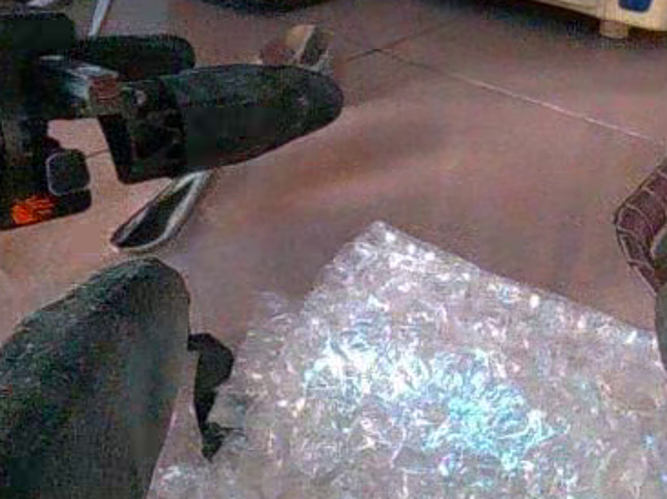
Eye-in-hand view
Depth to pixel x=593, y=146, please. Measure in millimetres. 339 mm
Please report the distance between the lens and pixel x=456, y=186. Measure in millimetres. 299 mm
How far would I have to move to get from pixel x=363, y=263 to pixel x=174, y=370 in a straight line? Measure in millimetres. 65 mm
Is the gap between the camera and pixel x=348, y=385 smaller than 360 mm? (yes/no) yes
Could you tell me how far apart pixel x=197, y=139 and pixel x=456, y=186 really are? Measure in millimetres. 128 mm
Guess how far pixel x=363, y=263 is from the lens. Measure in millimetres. 156 mm
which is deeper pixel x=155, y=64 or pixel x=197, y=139 pixel x=155, y=64
